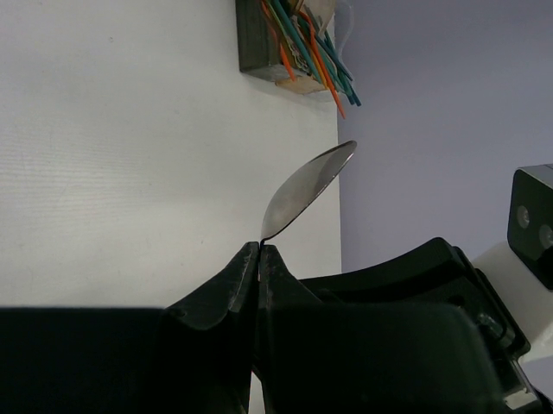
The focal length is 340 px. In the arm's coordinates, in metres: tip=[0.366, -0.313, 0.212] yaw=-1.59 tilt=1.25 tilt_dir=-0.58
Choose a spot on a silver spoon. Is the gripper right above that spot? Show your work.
Silver spoon: at (300, 193)
Where the gripper would land: (51, 240)
Gap right in the image ≈ -0.004 m
Gap up in the image ≈ 0.024 m
Image right, in the arm's axes = (cos(yaw), sin(yaw)) = (cos(-1.59), sin(-1.59)) = (-0.019, -1.000)
Image up, in the arm's axes = (-sin(yaw), cos(yaw)) = (1.000, -0.019)
Move = gap right · image right + gap up · image up = -0.004 · (-0.019, -1.000) + 0.024 · (1.000, -0.019) = (0.024, 0.004) m
New position = tip + move = (0.366, -0.313) + (0.024, 0.004) = (0.390, -0.309) m
Length of the move = √(0.024² + 0.004²) = 0.024 m
Lined up (within 0.02 m)? 0.024 ≥ 0.02, so no
